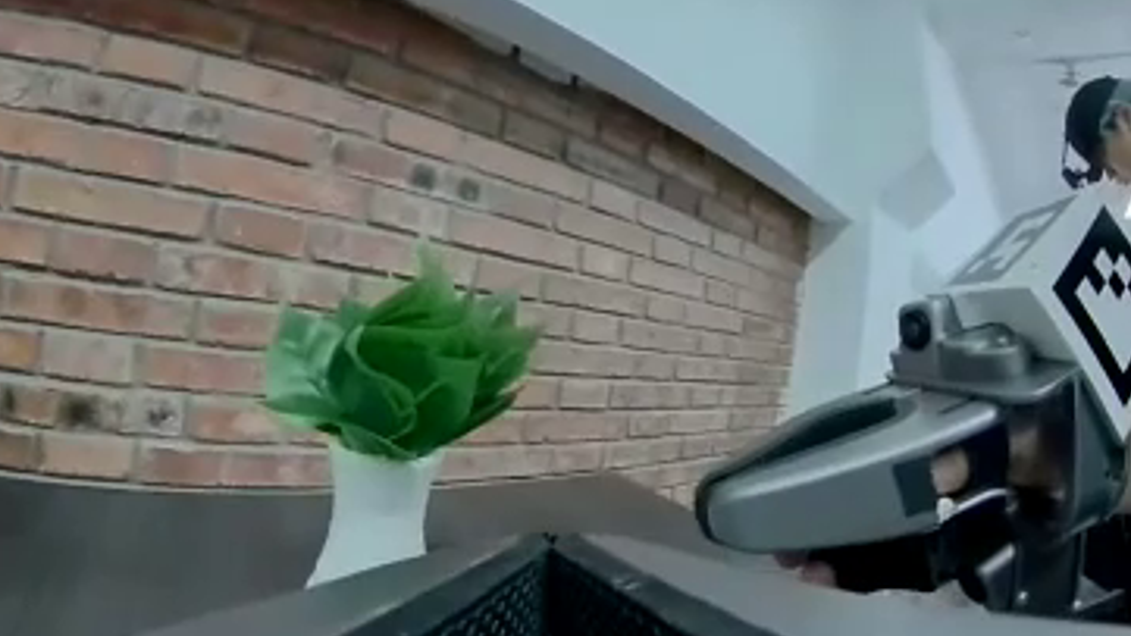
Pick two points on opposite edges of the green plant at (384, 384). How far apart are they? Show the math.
Physical size ≈ 9.7 cm
Endpoints: (354, 450), (439, 265)
Apparent size = √((439 - 354)² + (450 - 265)²) = 204 px
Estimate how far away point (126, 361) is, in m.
0.443
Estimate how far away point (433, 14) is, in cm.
62.5
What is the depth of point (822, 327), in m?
1.262
